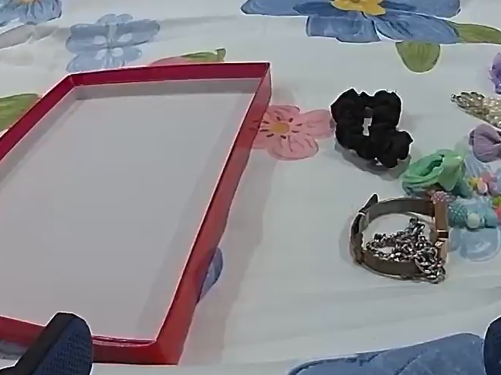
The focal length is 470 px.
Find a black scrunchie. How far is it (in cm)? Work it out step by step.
Position in the image: (367, 122)
Endpoints: (335, 135), (397, 123)
Size in the image = sqrt((397 - 335)**2 + (135 - 123)**2) = 63 px
Physical size ~ 4.8 cm
Depth = focal length * physical size / size in the image = 470 * 4.8 / 63 = 35.8 cm
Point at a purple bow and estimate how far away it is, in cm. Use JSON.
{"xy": [489, 142], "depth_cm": 33.7}
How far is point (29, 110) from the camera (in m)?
0.377
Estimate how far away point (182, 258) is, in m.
0.265
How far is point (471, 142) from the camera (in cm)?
35.4
